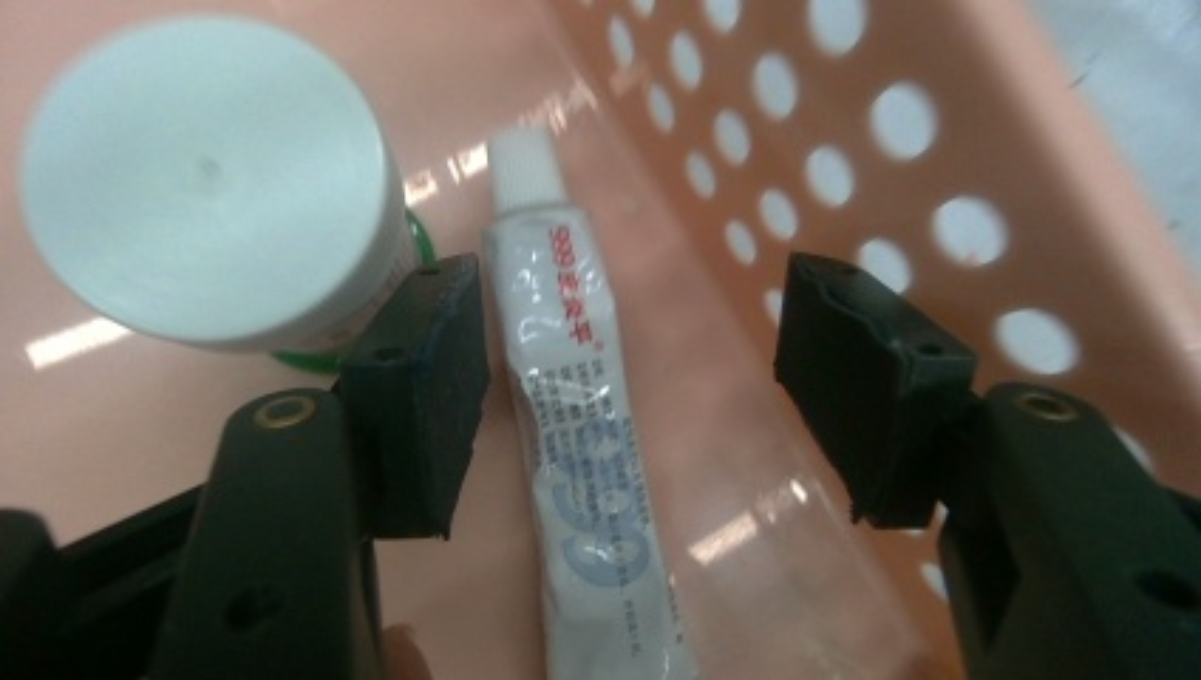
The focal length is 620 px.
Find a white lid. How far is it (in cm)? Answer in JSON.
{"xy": [528, 179], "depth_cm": 11.5}
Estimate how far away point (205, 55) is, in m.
0.074
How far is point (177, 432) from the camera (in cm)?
11.7
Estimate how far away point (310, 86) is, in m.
0.075
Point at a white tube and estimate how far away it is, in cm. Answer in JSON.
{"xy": [616, 636], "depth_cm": 11.4}
